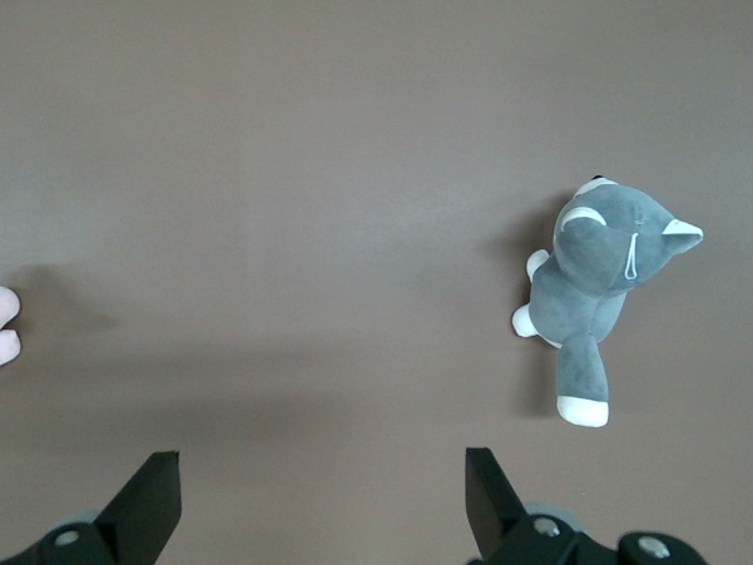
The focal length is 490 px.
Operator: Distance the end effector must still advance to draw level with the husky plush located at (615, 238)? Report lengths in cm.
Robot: 32.0 centimeters
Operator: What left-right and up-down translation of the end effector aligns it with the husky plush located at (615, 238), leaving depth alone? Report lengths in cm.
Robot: 27.1 centimeters to the right, 6.5 centimeters up
